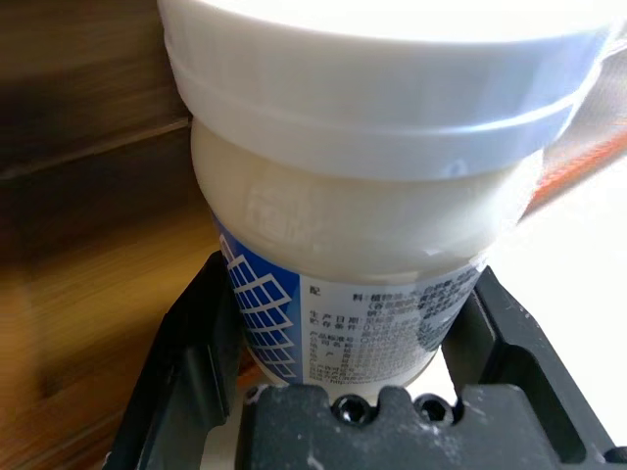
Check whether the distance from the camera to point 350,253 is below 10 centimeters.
yes
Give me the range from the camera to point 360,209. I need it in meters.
0.052 meters
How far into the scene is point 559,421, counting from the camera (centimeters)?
6.1 centimeters
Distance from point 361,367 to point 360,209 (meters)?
0.037 meters
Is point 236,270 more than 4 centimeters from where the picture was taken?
yes
